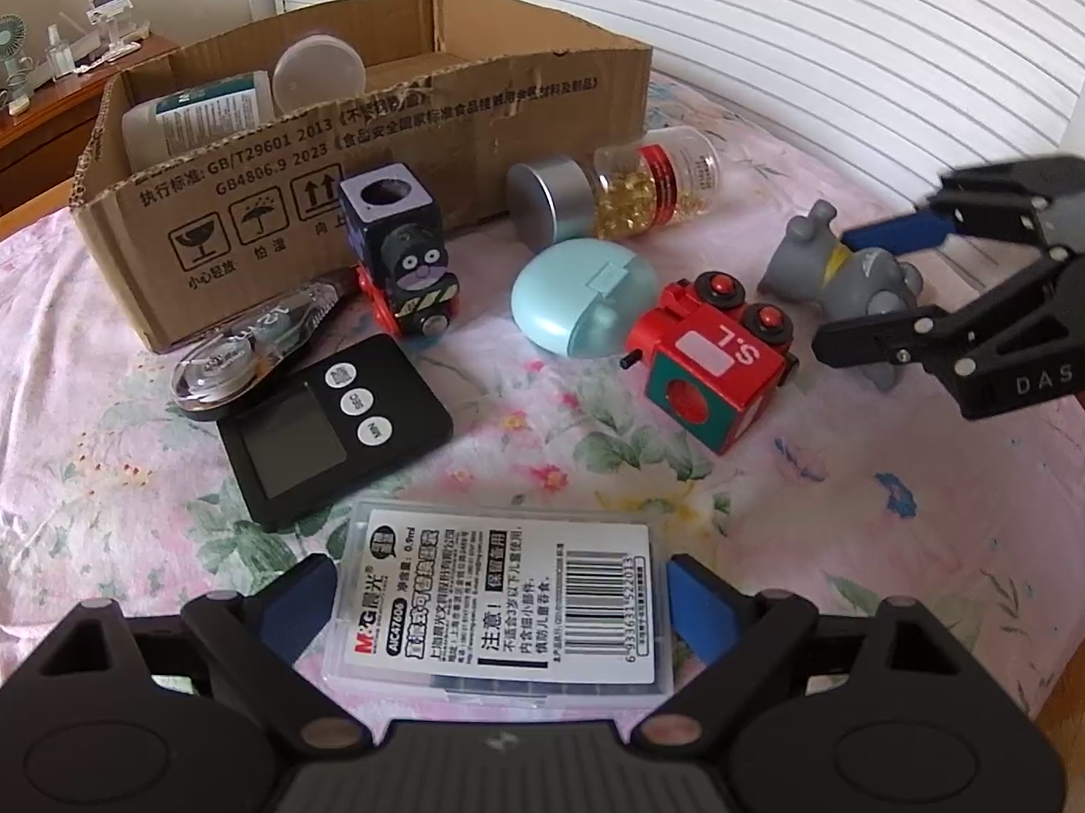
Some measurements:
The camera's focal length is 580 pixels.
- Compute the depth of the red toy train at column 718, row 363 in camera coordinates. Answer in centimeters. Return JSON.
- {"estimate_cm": 16.9}
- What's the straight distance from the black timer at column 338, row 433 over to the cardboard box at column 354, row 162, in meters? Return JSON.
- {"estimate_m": 0.102}
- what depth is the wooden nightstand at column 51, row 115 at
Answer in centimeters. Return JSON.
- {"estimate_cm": 66.2}
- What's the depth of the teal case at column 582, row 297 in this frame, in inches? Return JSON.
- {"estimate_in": 7.7}
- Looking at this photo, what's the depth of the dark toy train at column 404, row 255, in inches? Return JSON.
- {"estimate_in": 7.0}
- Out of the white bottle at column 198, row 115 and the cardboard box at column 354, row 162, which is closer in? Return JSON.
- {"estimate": "cardboard box"}
